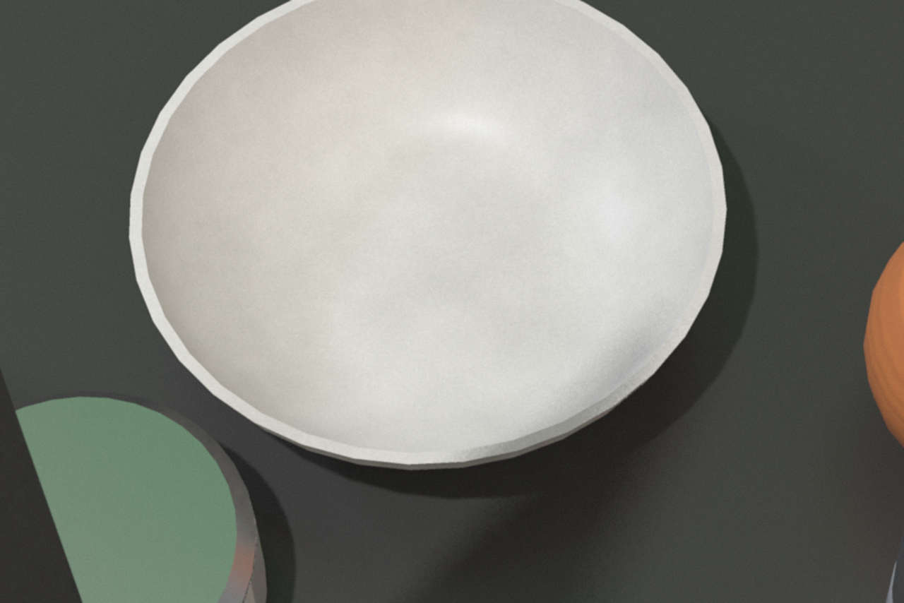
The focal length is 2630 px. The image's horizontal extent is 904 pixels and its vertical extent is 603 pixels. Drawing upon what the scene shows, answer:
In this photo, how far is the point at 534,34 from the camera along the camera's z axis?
27.22 inches

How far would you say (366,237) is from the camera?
68.6cm

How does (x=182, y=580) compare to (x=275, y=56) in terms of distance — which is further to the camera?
(x=275, y=56)

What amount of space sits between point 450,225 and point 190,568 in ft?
0.432

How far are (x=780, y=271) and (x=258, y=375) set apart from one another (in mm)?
139

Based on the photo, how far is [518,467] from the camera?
65.3cm

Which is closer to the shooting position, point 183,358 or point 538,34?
point 183,358

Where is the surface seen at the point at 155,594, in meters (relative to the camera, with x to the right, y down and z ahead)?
(-0.068, 0.067, 0.599)

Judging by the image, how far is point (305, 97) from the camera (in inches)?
27.36

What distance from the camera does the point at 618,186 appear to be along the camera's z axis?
682mm

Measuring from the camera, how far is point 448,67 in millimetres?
699

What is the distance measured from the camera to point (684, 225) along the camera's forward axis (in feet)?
2.168

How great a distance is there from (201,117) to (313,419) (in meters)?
0.088

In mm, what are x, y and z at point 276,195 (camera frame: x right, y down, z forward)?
(-46, -28, 689)

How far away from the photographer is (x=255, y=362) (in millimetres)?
657

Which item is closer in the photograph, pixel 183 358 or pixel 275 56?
pixel 183 358

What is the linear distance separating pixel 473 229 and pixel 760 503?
10.6cm
